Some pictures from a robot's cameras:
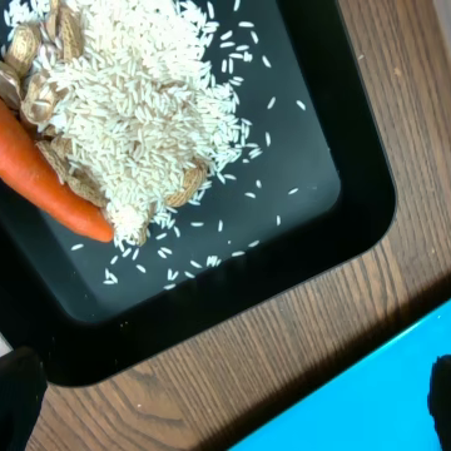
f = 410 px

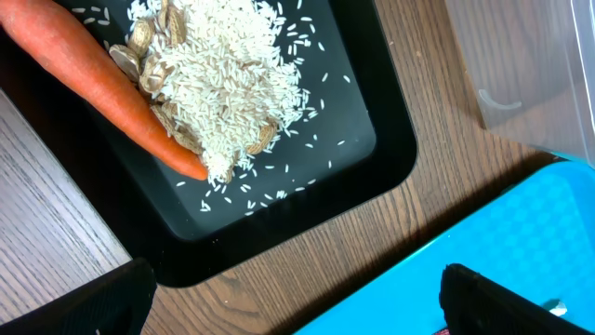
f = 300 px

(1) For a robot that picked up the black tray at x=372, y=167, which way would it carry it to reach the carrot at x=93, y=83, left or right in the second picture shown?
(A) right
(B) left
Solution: B
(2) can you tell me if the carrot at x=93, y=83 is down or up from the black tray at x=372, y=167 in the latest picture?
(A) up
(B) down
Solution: A
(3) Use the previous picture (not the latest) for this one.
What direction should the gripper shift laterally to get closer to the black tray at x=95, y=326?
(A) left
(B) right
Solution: A
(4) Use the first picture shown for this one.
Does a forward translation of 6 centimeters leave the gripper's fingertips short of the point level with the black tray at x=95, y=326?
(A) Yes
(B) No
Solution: A
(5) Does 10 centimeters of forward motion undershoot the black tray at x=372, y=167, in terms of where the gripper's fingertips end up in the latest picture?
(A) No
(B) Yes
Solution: B
